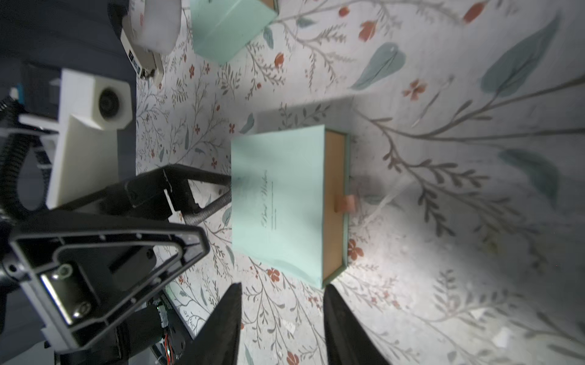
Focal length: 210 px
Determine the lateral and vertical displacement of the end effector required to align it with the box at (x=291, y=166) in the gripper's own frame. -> 0.004 meters right, 0.035 meters up
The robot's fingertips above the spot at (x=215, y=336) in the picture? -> yes
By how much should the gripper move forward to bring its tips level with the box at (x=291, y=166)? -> around 0.060 meters
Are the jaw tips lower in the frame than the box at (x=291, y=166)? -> yes
